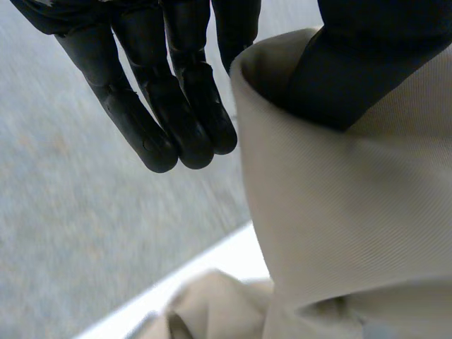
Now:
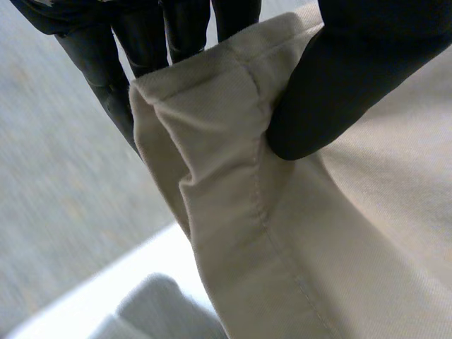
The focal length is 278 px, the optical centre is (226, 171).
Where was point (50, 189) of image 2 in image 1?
[75, 235]
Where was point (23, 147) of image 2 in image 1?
[57, 200]
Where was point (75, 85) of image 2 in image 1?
[101, 148]
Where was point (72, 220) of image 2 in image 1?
[91, 263]
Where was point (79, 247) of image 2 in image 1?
[96, 288]
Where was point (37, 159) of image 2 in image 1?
[67, 209]
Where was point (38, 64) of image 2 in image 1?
[74, 133]
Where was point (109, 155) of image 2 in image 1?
[126, 205]
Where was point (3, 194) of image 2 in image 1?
[38, 239]
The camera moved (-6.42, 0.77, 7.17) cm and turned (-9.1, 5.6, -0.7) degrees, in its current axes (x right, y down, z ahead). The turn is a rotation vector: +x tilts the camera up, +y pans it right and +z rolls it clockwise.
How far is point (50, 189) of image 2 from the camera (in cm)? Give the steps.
Match in image 1: (75, 235)
Lens distortion: small
Corrected for the turn = (75, 235) rotated by (9.1, -5.6, 0.7) degrees = (41, 190)
Shift in x = 41 − 50 = -9 px, too small to triangulate
Estimated depth ≈ 53.9 cm
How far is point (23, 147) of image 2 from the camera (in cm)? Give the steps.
Match in image 1: (57, 200)
Lens distortion: small
Corrected for the turn = (57, 200) rotated by (9.1, -5.6, 0.7) degrees = (18, 154)
Shift in y = 154 − 147 = 7 px, too small to triangulate
Estimated depth ≈ 51.0 cm
